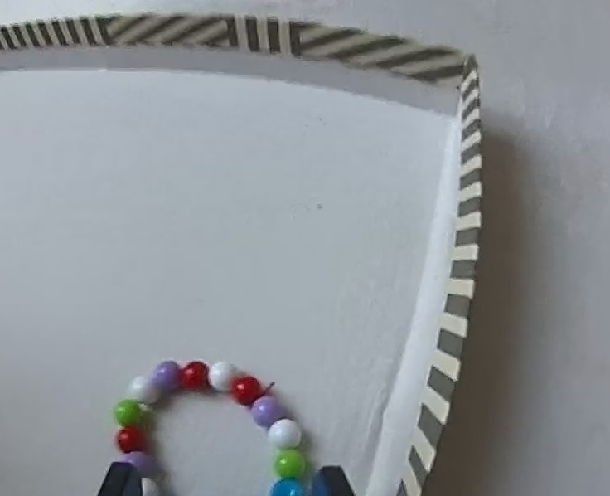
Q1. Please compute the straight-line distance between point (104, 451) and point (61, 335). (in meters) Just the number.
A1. 0.049

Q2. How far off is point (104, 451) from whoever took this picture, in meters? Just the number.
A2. 0.146

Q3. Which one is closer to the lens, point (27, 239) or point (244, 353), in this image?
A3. point (244, 353)

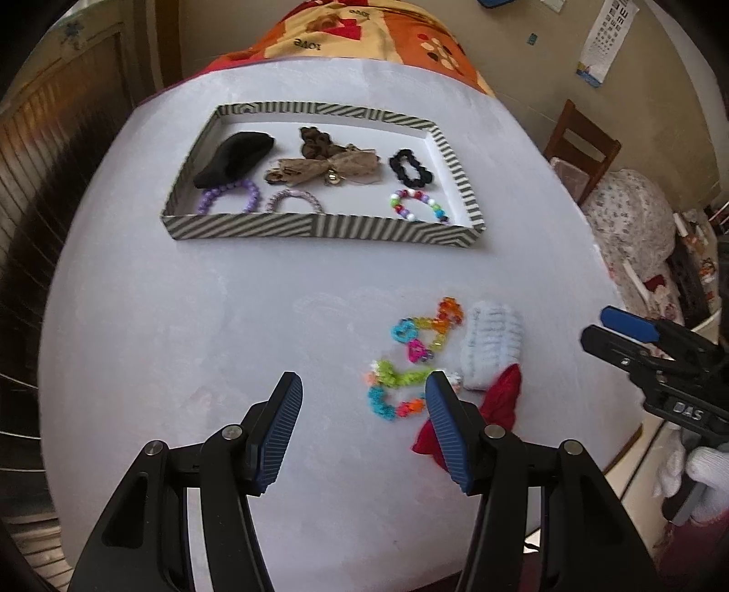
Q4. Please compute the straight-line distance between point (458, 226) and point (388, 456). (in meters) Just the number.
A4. 0.222

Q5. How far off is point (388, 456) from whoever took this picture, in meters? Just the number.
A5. 0.198

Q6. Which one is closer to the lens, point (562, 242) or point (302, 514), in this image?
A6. point (302, 514)

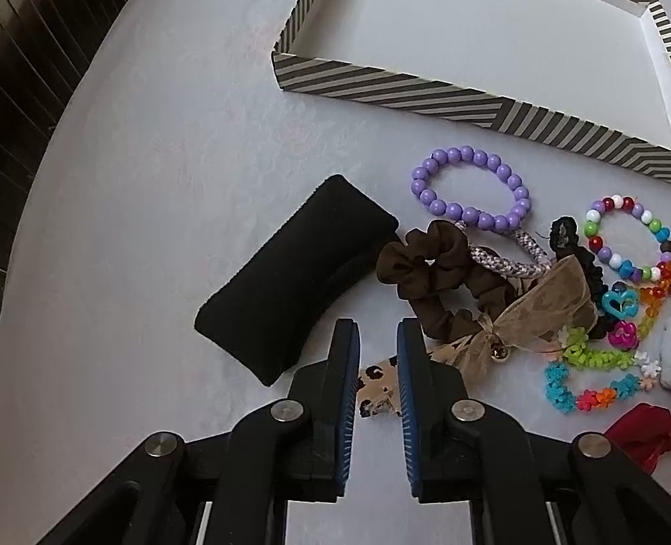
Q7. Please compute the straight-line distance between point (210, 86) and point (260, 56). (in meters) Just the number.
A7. 0.043

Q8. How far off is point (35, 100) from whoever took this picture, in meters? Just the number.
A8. 0.322

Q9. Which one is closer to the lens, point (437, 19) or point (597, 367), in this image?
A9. point (597, 367)

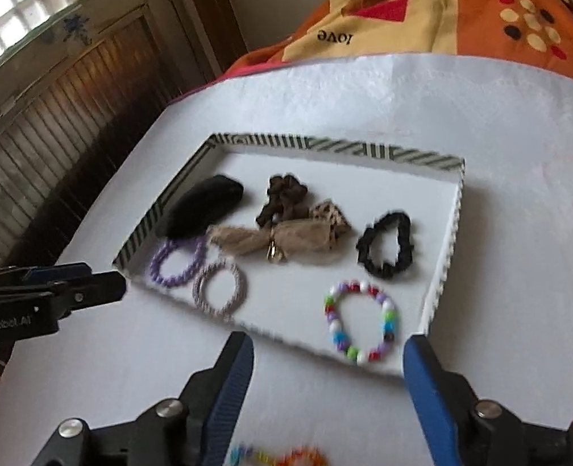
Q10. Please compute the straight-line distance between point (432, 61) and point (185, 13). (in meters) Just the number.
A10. 0.606

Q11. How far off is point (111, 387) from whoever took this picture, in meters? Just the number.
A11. 0.301

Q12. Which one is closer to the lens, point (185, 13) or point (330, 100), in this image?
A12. point (330, 100)

